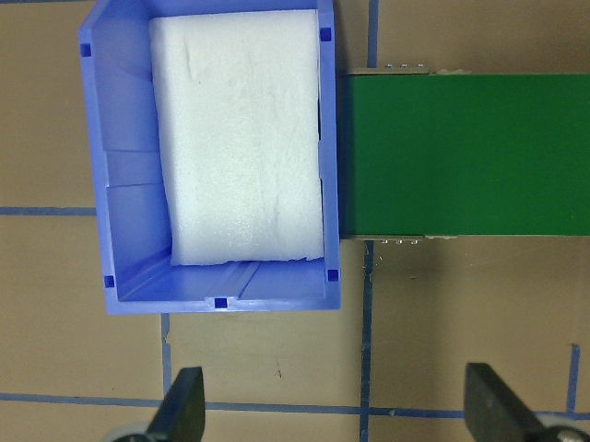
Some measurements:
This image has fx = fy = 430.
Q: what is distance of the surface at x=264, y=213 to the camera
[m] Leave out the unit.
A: 0.450
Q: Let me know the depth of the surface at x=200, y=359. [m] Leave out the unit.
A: 0.514
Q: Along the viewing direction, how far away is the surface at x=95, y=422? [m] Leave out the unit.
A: 0.534
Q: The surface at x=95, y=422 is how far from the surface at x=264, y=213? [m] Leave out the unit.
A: 0.350
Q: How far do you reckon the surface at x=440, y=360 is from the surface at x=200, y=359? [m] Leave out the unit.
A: 0.283
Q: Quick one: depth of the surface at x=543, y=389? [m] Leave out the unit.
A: 0.498
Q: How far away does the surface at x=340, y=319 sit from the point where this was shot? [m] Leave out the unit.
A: 0.498
